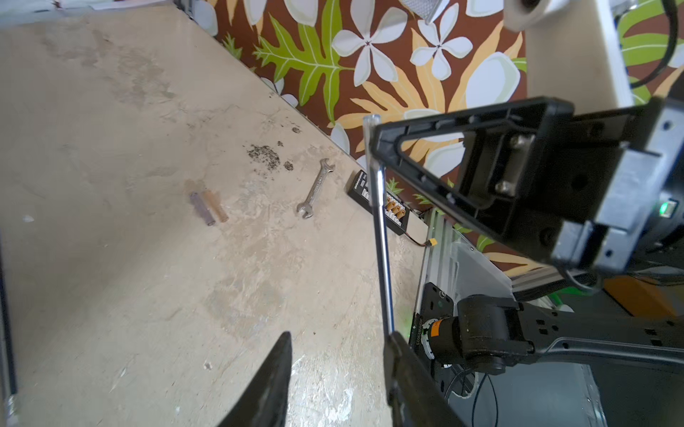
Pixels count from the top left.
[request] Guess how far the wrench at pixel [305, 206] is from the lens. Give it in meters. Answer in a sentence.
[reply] The wrench has a depth from the camera of 0.414 metres.
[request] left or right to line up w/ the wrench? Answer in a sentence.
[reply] In the photo, the wrench is found to the left of the gripper.
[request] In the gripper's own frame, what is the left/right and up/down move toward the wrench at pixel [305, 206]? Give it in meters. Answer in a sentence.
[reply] To center the wrench at pixel [305, 206] on the tool axis, the gripper moves 0.060 metres left and 0.093 metres down.
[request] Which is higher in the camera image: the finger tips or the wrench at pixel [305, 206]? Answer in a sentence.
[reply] In the camera image, the wrench at pixel [305, 206] appears higher than the finger tips.
